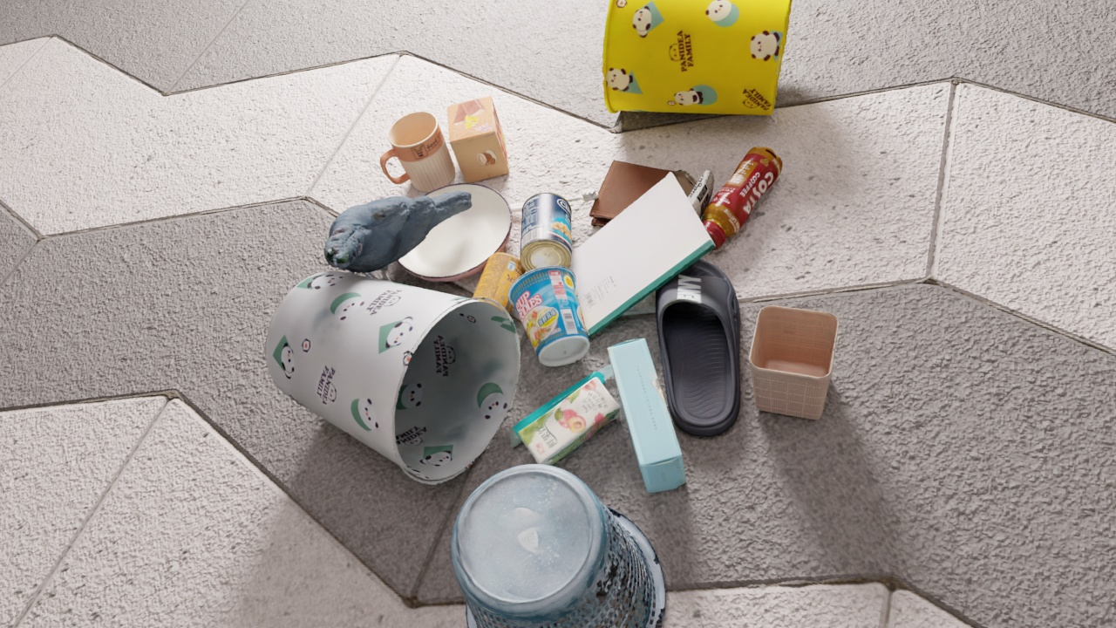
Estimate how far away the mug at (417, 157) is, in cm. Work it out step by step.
Opposite edges: (420, 111), (420, 192)
Physical span across the view ≈ 13.2 cm
Span in pixels = 192 − 111 = 81 px
Focal length ≈ 800 px
Distance from the camera = focal length × physical span ÷ span in pixels = 800 × 13.2 ÷ 81 = 130.4 cm
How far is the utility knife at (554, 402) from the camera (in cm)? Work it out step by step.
Opposite edges: (510, 441), (610, 367)
Physical span across the view ≈ 16.1 cm
Span in pixels = √((610 − 510)² + (441 − 367)²) = 124 px
Distance from the camera = focal length × physical span ÷ span in pixels = 800 × 16.1 ÷ 124 = 103.9 cm
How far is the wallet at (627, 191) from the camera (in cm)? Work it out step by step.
Opposite edges: (594, 226), (664, 169)
Physical span across the view ≈ 13.7 cm
Span in pixels = √((664 − 594)² + (226 − 169)²) = 90 px
Distance from the camera = focal length × physical span ÷ span in pixels = 800 × 13.7 ÷ 90 = 121.8 cm
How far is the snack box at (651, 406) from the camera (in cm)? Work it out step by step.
Opposite edges: (626, 341), (669, 489)
Physical span across the view ≈ 18.7 cm
Span in pixels = √((669 − 626)² + (489 − 341)²) = 154 px
Distance from the camera = focal length × physical span ÷ span in pixels = 800 × 18.7 ÷ 154 = 97.1 cm
